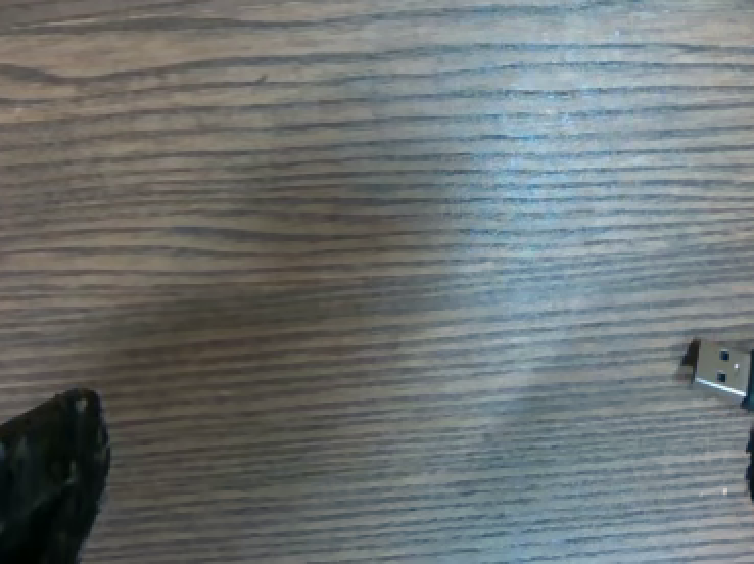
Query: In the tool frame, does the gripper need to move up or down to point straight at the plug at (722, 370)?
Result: Down
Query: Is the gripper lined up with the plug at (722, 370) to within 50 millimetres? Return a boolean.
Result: False
